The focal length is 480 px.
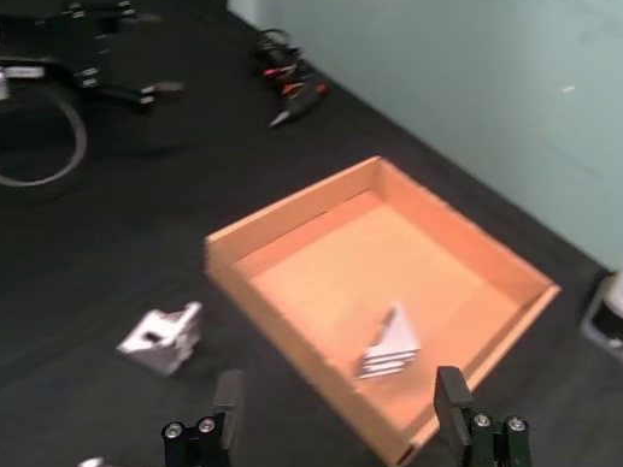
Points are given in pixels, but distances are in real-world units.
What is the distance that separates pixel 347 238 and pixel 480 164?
515mm

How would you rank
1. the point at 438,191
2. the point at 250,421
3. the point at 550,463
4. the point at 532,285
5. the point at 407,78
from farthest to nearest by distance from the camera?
the point at 407,78, the point at 438,191, the point at 532,285, the point at 550,463, the point at 250,421

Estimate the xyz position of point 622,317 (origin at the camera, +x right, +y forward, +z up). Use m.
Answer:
(0.248, 0.381, -0.067)

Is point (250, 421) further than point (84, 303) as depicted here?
No

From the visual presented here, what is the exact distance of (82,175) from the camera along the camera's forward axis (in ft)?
1.385

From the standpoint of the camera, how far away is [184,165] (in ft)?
1.513

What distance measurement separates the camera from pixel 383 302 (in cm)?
38.9

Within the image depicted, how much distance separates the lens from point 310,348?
30.8 centimetres

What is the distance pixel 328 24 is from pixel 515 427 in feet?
3.234

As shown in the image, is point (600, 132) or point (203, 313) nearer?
point (203, 313)

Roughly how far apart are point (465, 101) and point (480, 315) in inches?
20.97

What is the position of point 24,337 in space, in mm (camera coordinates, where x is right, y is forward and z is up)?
(-188, 307, -68)

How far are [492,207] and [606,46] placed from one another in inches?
12.95

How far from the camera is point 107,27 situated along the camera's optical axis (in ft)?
1.281

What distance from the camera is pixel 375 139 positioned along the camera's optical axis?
56.4 cm

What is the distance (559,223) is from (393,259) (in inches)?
19.42

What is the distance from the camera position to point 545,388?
0.366 metres

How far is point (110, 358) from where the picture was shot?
0.310 meters

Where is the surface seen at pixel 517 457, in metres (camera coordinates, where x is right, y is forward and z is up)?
(0.054, 0.126, -0.059)

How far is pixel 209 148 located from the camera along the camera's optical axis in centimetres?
48.8

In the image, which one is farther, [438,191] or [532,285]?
[438,191]

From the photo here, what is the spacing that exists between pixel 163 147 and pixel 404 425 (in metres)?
0.339

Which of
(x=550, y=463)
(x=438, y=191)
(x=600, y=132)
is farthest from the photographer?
(x=600, y=132)
